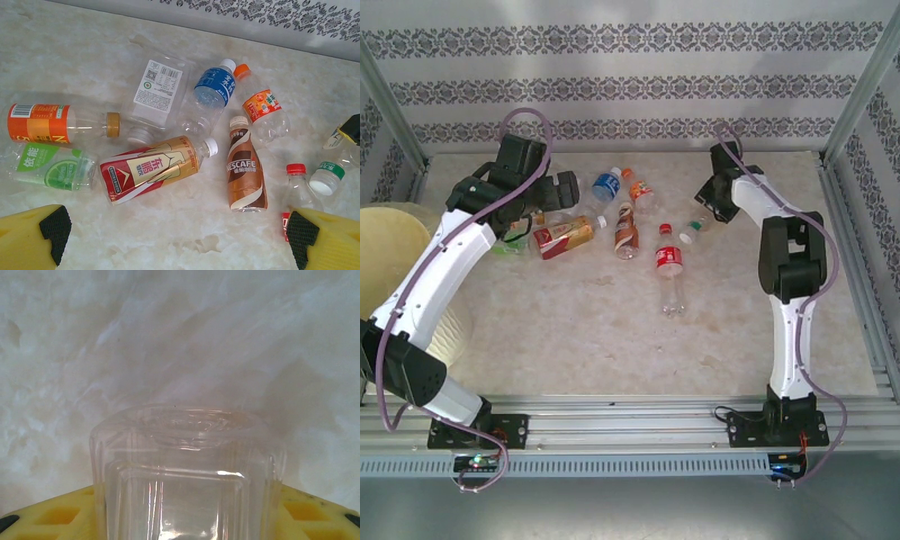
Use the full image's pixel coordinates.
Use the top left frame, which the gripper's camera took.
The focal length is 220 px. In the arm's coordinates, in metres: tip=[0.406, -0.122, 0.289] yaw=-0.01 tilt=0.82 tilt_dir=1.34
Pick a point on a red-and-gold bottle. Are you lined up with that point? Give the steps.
Red-and-gold bottle: at (155, 168)
Where the gripper would land, going straight down: (138, 215)
Offset right in the image ≈ 0.014 m
Offset up in the image ≈ 0.063 m
Image right, in the arm's axes = (cos(yaw), sin(yaw)) = (cos(-0.01), sin(-0.01)) = (1.000, -0.010)
Image up, in the arm's axes = (-sin(yaw), cos(yaw)) = (0.010, 1.000)
Move = offset right × image right + offset up × image up = 0.014 × (1.000, -0.010) + 0.063 × (0.010, 1.000) = (0.015, 0.063) m
New position = tip + move = (0.406, -0.122) + (0.015, 0.063) = (0.421, -0.059) m
Length of the move = √(0.015² + 0.063²) = 0.065 m
Lined up (within 0.02 m)? 0.065 ≥ 0.02, so no
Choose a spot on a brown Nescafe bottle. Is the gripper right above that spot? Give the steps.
Brown Nescafe bottle: at (245, 168)
Where the gripper would land, going straight down: (138, 215)
Offset right in the image ≈ 0.155 m
Offset up in the image ≈ 0.069 m
Image right, in the arm's axes = (cos(yaw), sin(yaw)) = (cos(-0.01), sin(-0.01)) = (1.000, -0.010)
Image up, in the arm's axes = (-sin(yaw), cos(yaw)) = (0.010, 1.000)
Move = offset right × image right + offset up × image up = 0.155 × (1.000, -0.010) + 0.069 × (0.010, 1.000) = (0.156, 0.067) m
New position = tip + move = (0.406, -0.122) + (0.156, 0.067) = (0.562, -0.055) m
Length of the move = √(0.156² + 0.067²) = 0.170 m
Lined up (within 0.02 m)? 0.170 ≥ 0.02, so no
